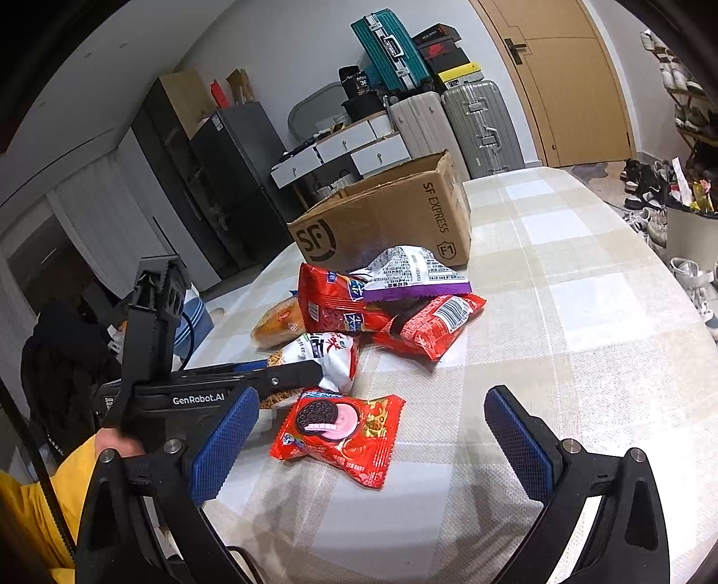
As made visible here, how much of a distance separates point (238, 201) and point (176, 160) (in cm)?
102.1

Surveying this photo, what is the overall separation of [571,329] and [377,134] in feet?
5.722

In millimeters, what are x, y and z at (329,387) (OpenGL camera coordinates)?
(-29, -54, -189)

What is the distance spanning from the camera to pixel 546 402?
136 millimetres

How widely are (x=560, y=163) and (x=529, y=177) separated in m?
1.983

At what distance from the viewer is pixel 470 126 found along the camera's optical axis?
1.270 meters

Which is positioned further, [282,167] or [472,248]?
[282,167]

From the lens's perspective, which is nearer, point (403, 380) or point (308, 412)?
point (308, 412)

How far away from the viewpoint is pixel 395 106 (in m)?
1.319

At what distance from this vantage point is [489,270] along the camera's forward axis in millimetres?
263

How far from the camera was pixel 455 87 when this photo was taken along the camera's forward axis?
1178 millimetres

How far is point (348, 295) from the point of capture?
22.7 cm

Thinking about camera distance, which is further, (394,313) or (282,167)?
(282,167)

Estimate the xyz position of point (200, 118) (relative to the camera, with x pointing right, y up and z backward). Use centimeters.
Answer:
(-162.2, 183.4, -176.2)

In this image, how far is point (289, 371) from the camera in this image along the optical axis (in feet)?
0.574

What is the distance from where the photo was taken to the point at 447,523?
109 mm

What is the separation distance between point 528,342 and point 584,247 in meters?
0.148

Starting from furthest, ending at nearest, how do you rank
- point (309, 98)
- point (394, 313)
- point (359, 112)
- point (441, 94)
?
point (309, 98) > point (359, 112) > point (441, 94) > point (394, 313)

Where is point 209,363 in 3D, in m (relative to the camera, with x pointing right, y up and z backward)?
(-0.252, -0.083, -0.374)

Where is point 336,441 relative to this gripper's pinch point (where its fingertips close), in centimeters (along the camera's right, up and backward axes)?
(-2.3, -4.7, -3.1)

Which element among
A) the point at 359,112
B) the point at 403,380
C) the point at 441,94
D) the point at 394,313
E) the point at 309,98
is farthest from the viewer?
the point at 309,98

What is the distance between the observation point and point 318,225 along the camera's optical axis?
31.5 cm

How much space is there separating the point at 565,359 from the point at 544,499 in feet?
0.426

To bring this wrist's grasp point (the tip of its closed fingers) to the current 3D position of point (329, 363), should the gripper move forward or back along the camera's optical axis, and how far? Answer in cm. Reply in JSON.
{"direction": "forward", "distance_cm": 6.3}

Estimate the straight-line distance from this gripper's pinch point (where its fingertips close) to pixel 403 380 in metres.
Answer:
0.081

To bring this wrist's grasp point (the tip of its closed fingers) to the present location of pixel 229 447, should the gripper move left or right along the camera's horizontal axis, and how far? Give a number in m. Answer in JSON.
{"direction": "left", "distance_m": 0.050}
